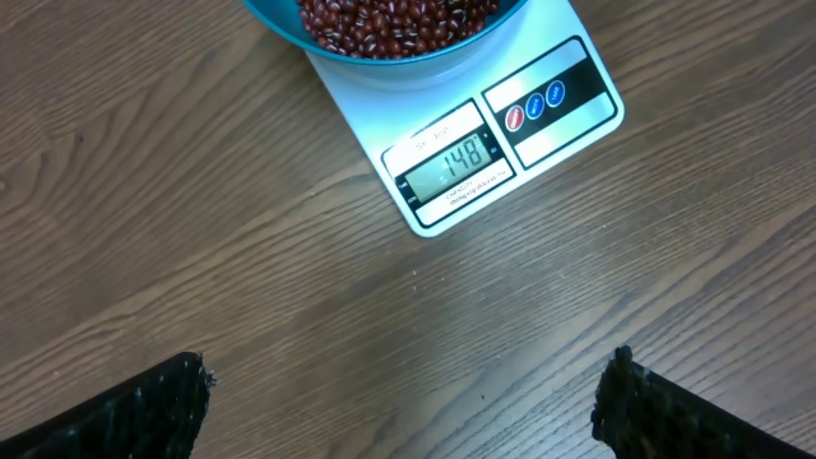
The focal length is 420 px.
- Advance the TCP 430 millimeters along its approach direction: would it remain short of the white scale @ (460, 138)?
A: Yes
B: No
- B
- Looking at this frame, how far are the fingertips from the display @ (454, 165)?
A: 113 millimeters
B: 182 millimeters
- B
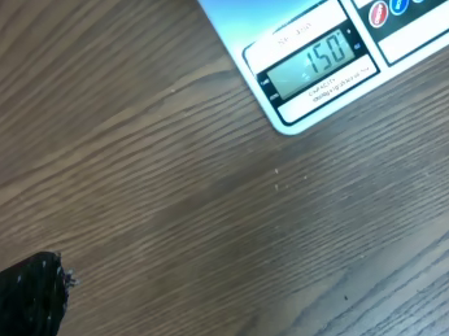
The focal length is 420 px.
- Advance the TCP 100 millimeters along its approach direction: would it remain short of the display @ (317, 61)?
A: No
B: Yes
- B
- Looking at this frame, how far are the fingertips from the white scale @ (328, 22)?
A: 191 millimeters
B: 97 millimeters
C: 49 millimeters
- A
